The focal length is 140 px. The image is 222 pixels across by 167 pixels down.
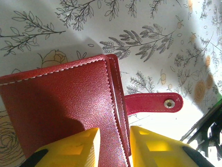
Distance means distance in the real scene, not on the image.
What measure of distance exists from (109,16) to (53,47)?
2.19 inches

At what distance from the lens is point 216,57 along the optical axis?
256 mm

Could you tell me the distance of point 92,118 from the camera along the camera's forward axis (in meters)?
0.094

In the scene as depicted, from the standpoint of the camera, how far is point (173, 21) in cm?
16.8

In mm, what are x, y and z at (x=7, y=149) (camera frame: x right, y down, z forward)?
(-66, 41, 84)

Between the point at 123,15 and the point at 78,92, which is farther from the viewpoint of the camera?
the point at 123,15

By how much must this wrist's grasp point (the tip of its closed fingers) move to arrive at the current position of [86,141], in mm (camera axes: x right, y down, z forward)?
(-16, -4, -22)

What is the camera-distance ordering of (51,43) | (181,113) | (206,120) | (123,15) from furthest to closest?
1. (206,120)
2. (181,113)
3. (123,15)
4. (51,43)

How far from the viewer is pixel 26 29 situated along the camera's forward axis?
0.276ft

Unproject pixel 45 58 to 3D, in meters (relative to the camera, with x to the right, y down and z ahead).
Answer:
(-0.045, -0.017, 0.092)

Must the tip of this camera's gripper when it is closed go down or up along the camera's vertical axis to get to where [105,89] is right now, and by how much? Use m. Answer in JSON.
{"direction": "up", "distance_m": 0.031}

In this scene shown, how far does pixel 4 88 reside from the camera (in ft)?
0.225

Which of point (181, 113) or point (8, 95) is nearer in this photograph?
point (8, 95)

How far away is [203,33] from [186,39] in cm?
5.3

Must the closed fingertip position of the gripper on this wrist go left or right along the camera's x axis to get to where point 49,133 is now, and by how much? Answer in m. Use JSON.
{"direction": "left", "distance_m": 0.039}

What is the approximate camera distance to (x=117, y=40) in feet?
0.405

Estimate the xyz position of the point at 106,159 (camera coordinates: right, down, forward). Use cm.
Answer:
(-0.4, 5.9, 10.4)

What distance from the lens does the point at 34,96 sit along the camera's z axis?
0.243 feet

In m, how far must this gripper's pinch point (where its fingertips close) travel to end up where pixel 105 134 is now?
0.011

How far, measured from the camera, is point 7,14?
0.257 ft

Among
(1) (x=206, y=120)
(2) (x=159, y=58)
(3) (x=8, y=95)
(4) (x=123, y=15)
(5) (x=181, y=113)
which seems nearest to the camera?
(3) (x=8, y=95)

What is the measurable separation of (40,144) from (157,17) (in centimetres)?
16.1

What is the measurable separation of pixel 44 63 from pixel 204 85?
0.256 metres

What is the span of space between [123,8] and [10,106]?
116 mm

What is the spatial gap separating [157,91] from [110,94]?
0.085 meters

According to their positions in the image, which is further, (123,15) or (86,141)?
(123,15)

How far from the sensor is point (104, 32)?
0.115m
